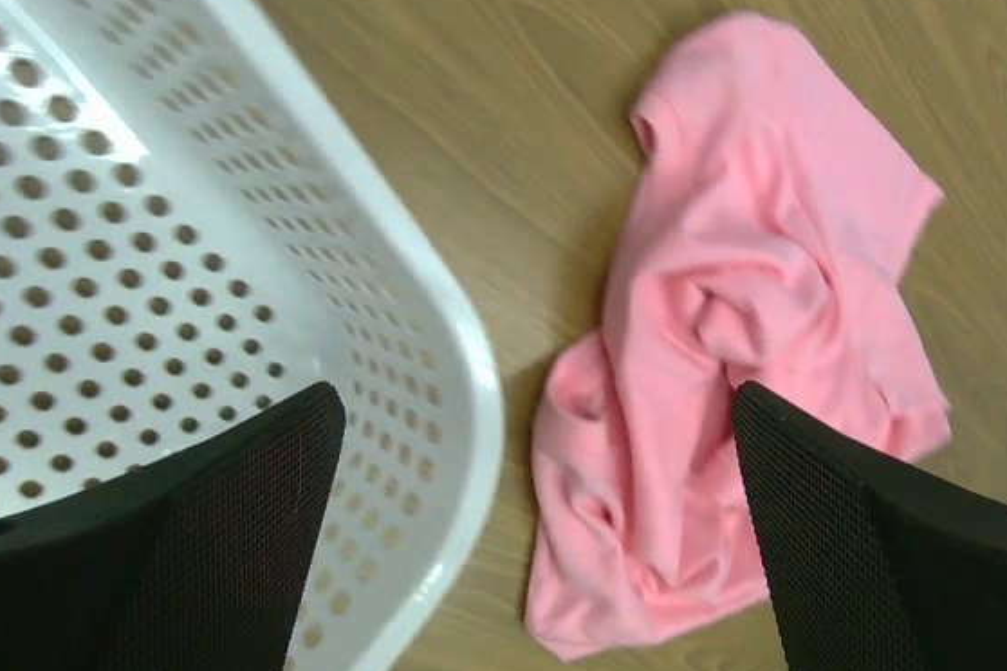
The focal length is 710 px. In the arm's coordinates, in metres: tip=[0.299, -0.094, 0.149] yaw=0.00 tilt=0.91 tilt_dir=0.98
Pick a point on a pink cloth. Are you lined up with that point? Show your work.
Pink cloth: pixel (780, 213)
Spot straight below the gripper: (386, 329)
Gap right in the image ≈ 0.232 m
Gap up in the image ≈ 0.029 m
Image right, in the arm's axes = (cos(yaw), sin(yaw)) = (cos(0.00), sin(0.00)) = (1.000, 0.000)
Image up, in the arm's axes = (-sin(yaw), cos(yaw)) = (0.000, 1.000)
Move = gap right · image right + gap up · image up = 0.232 · (1.000, 0.000) + 0.029 · (0.000, 1.000) = (0.232, 0.029) m
New position = tip + move = (0.299, -0.094) + (0.232, 0.029) = (0.531, -0.065) m
Distance to move = √(0.232² + 0.029²) = 0.234 m
Lined up (within 0.02 m)? 0.234 ≥ 0.02, so no
